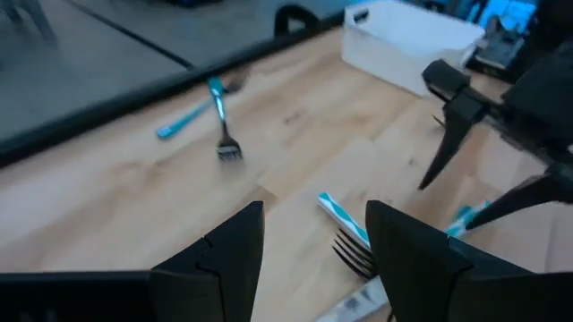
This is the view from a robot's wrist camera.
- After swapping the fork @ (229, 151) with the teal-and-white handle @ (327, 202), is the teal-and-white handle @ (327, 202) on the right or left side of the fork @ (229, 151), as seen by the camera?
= left
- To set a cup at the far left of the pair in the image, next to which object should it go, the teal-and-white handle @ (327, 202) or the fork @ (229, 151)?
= the fork
